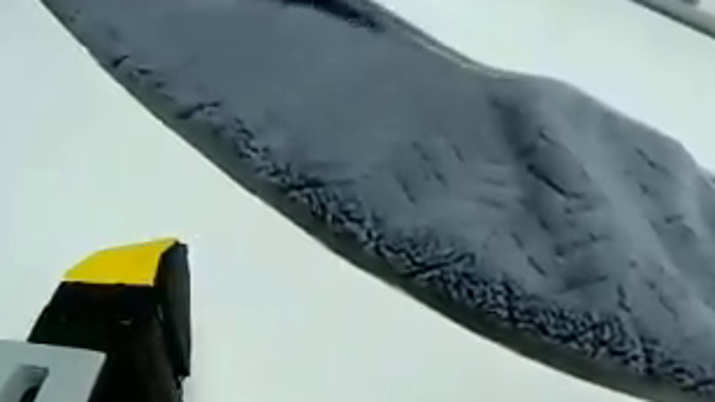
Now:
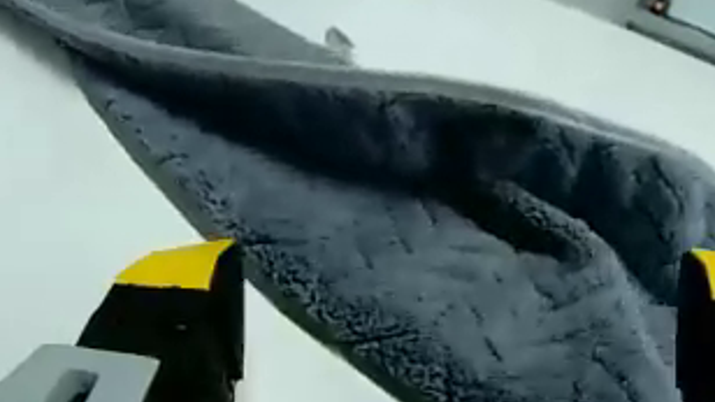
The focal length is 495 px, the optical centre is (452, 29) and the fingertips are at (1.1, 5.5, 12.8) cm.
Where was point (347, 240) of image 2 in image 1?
[386, 177]
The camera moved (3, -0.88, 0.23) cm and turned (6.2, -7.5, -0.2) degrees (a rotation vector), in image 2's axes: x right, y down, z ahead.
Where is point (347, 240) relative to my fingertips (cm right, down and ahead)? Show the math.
Same point in image 1: (386, 177)
Lens distortion: too large to triangulate
Estimated depth ≈ 15.7 cm
Right of the camera ≈ -3.6 cm
Down from the camera ≈ 7.3 cm
Offset = (right, down, depth) - fingertips = (-3.6, 7.3, 15.7) - (1.1, 5.5, 12.8) = (-4.7, 1.8, 2.9) cm
Between the fingers? no
